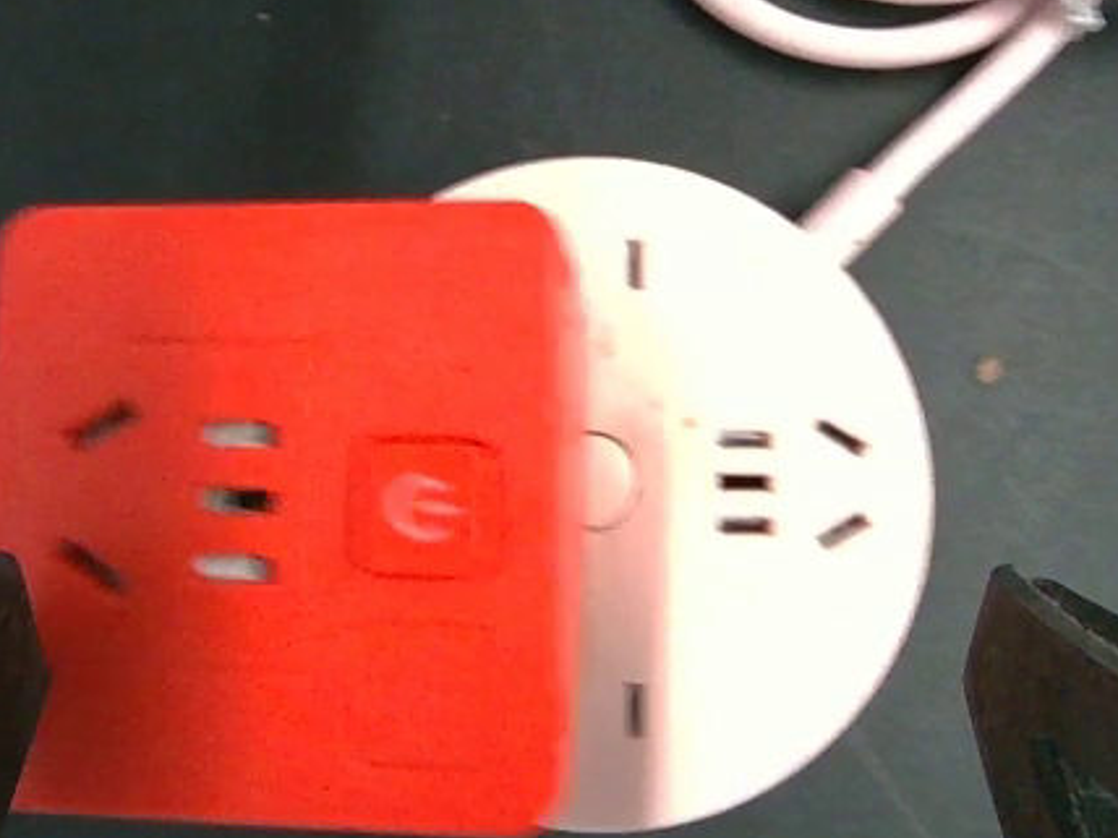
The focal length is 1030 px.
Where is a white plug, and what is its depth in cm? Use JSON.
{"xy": [761, 455], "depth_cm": 15.3}
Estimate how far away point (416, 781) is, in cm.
9.1
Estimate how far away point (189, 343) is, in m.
0.100
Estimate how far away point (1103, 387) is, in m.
0.180
